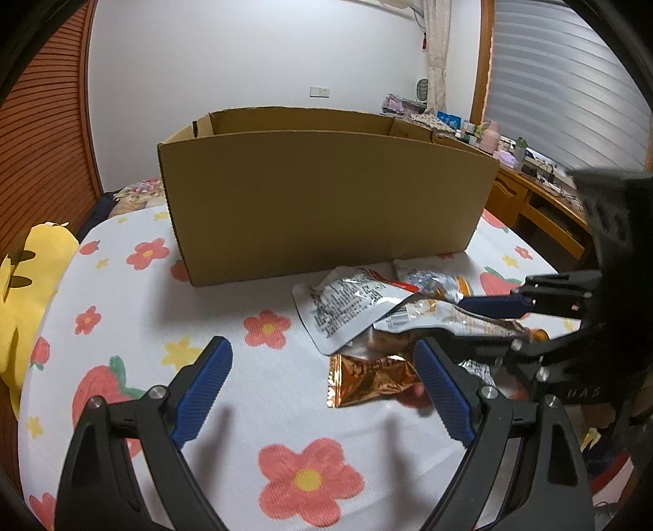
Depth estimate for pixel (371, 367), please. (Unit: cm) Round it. Estimated at 14 cm.
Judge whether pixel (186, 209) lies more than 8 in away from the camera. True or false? False.
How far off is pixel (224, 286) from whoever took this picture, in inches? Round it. That's 8 in.
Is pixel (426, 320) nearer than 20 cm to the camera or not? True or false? True.
